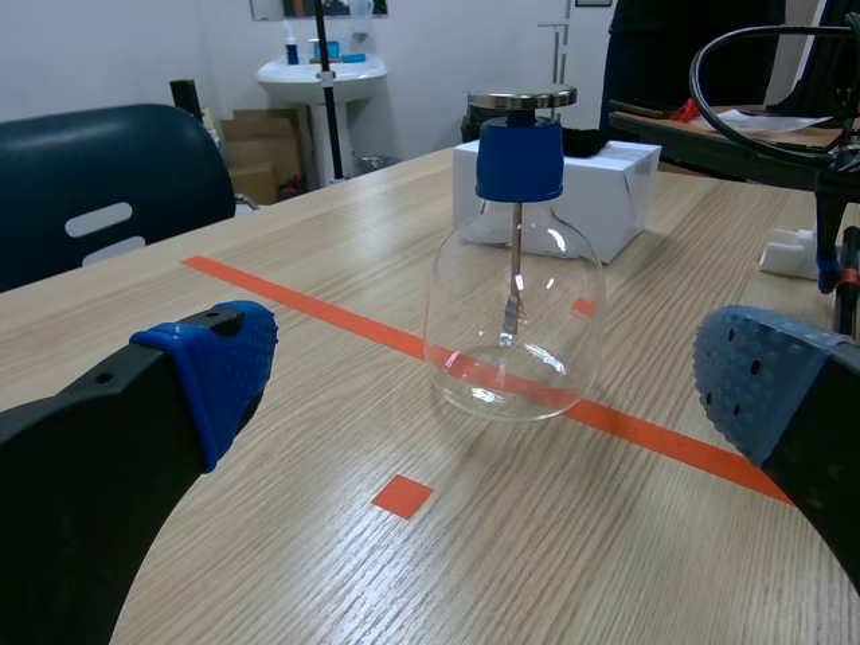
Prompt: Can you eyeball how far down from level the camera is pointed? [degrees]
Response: roughly 30 deg

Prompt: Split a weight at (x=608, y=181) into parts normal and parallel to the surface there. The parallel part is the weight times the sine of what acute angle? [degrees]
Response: roughly 87 deg

